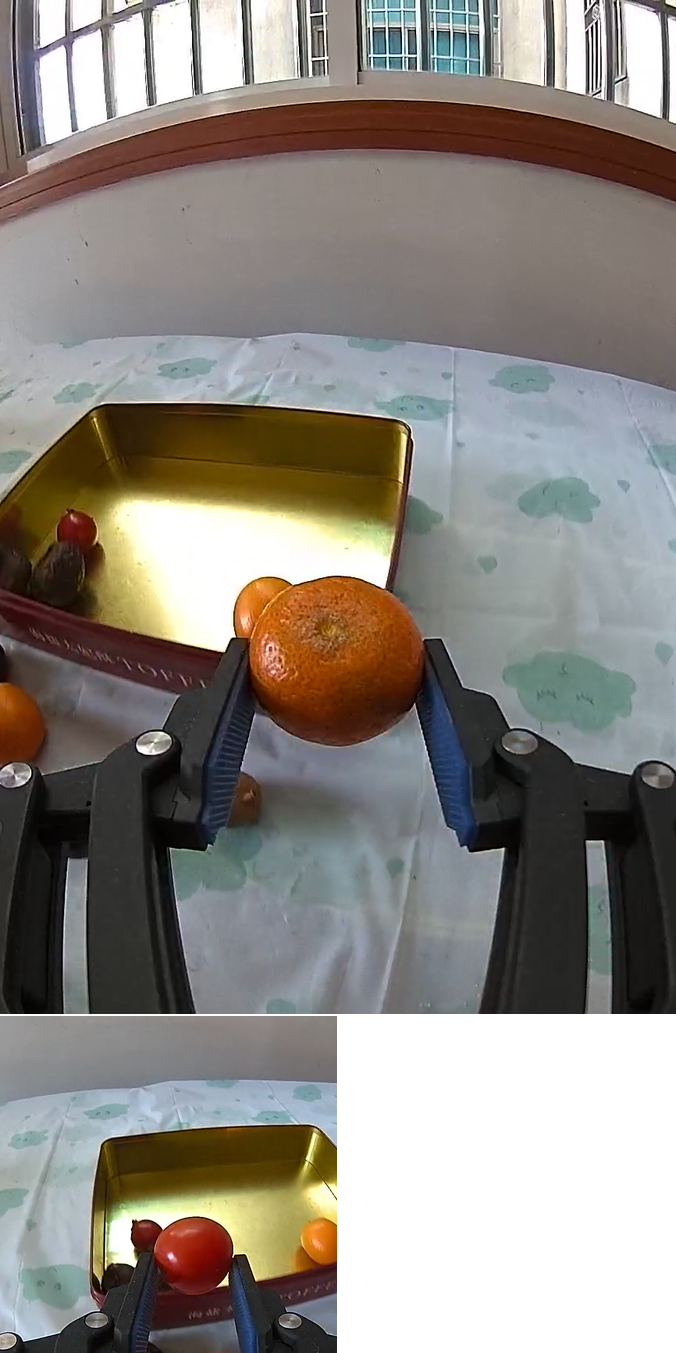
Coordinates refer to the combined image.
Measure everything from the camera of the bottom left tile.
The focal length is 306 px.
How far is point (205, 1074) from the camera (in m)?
0.634
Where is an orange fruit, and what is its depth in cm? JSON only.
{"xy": [322, 1239], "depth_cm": 22.8}
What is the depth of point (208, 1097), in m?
0.470
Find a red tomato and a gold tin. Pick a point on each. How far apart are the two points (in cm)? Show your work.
Red tomato: pixel (193, 1254), depth: about 10.9 cm
Gold tin: pixel (256, 1203), depth: about 29.8 cm
Gap across the image: about 6.4 cm
Depth gap = 29.8 - 10.9 = 18.9 cm
Straight-line distance = sqrt(gap across the image^2 + depth gap^2) = sqrt(6.4^2 + 18.9^2) = 20.0 cm
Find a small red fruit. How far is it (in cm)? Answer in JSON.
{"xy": [145, 1232], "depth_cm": 23.9}
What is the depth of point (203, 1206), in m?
0.294
